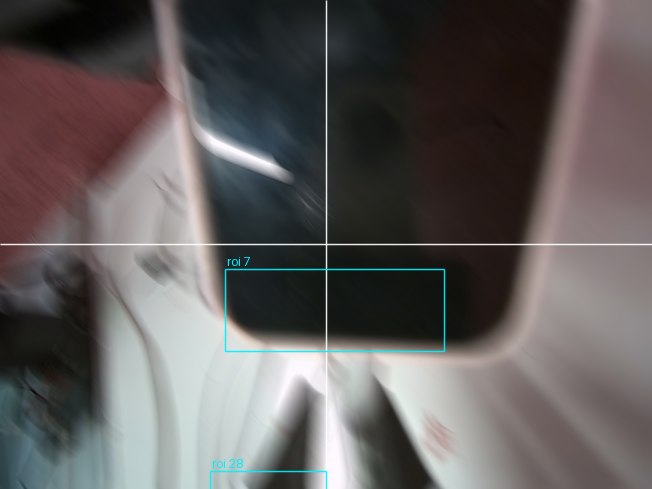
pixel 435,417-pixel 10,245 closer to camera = pixel 435,417
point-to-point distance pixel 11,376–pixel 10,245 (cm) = 36.1
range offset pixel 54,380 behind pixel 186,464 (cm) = 10.0
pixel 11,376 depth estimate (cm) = 31.5
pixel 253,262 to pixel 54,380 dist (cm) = 38.1
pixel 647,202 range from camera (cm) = 12.6
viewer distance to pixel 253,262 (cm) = 6.5
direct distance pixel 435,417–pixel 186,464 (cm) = 18.0
